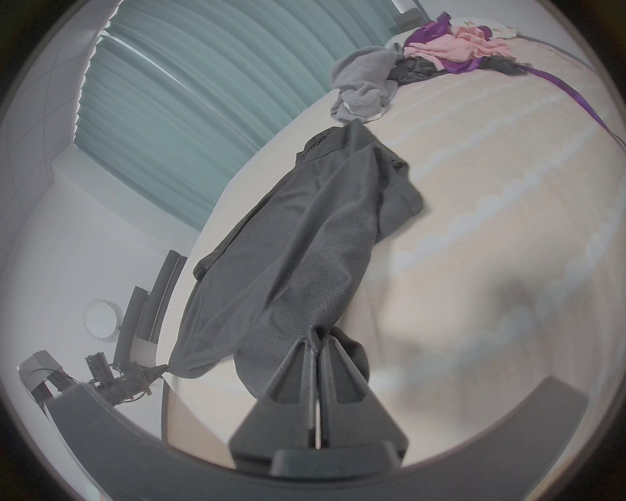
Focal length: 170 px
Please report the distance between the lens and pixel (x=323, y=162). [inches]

9.9in or so.

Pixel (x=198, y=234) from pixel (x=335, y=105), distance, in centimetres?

Roughly 267.7cm.

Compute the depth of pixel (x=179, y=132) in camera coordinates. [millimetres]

That's 1156mm.

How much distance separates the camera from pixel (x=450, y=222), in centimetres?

I'd estimate 10.3cm.

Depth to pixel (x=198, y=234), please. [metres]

2.305m, roughly.

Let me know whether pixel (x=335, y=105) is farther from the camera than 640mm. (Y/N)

N

